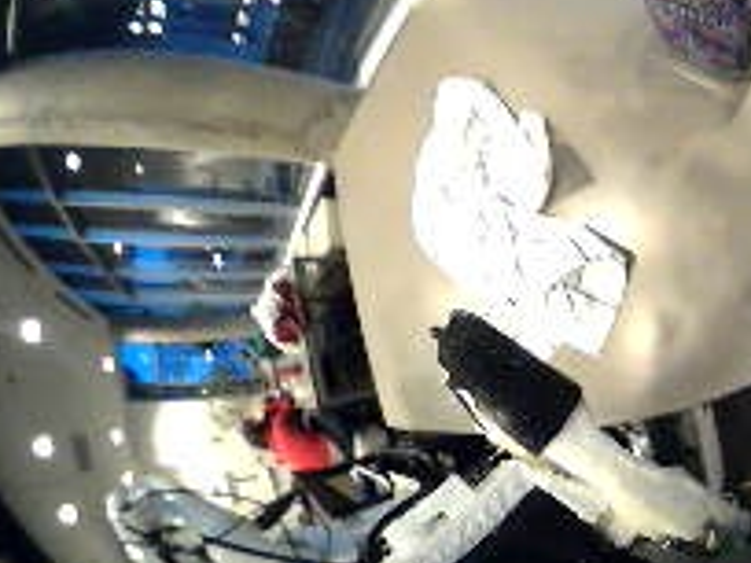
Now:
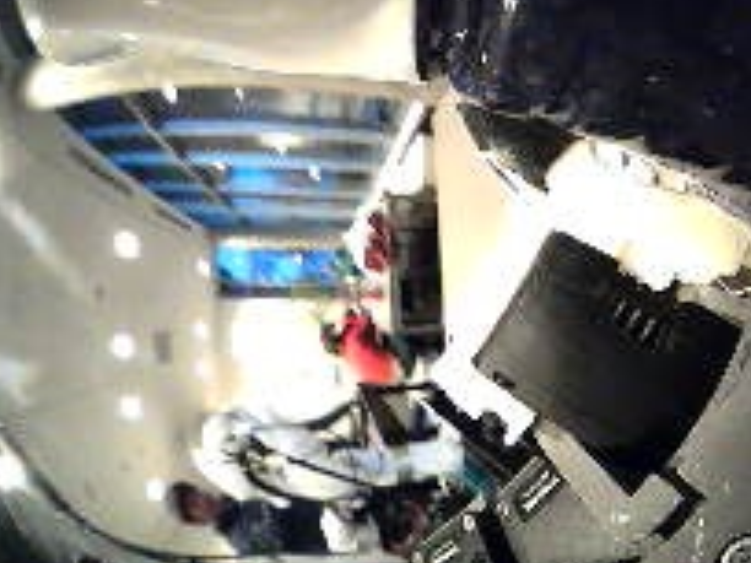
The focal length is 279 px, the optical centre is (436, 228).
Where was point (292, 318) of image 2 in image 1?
[210, 418]
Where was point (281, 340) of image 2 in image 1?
[200, 443]
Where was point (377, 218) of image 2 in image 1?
[285, 286]
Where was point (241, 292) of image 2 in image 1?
[150, 393]
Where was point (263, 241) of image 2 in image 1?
[168, 334]
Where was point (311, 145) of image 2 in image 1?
[214, 221]
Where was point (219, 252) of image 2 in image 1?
[123, 347]
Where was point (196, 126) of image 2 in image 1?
[98, 199]
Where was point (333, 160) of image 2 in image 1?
[238, 236]
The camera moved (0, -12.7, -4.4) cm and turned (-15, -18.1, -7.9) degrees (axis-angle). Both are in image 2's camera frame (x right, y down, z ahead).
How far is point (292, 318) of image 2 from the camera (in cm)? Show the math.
Same point in image 1: (210, 418)
Lens distortion: too large to triangulate
Depth by eye ~ 568.1 cm
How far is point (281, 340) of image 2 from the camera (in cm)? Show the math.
Same point in image 1: (200, 443)
Lens distortion: too large to triangulate
Depth by eye ~ 534.6 cm
